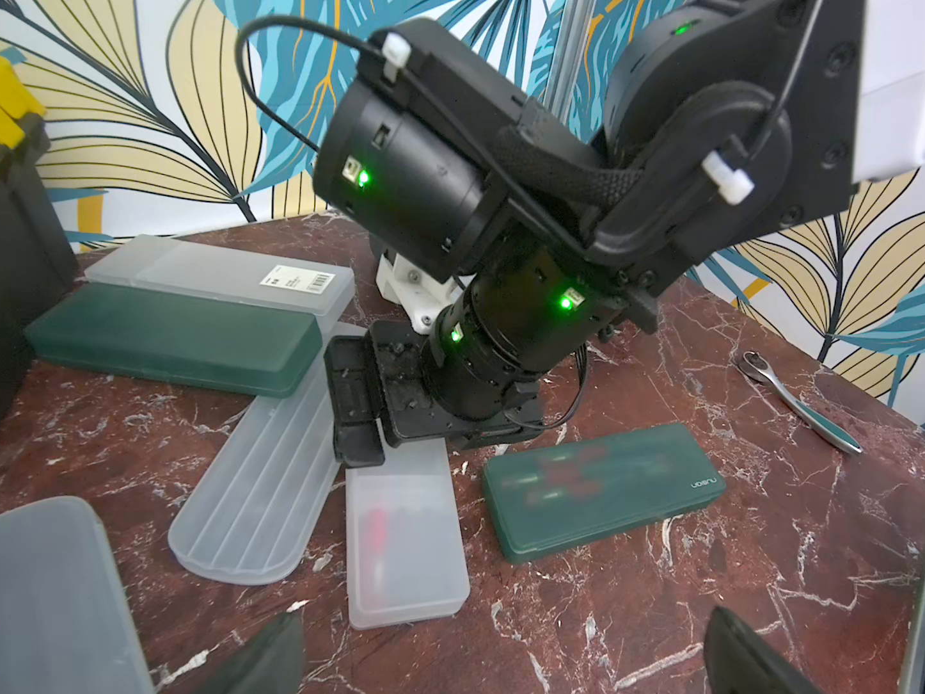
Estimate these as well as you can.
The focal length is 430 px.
How much lateral travel brings the tool tip in line with the barcode label located at (295, 278)? Use cm. Answer: From here, 18.9cm left.
Along the gripper's forward direction, how far do the fingertips have left to the barcode label located at (295, 278)? Use cm. Answer: 33.0cm in the pointing direction.
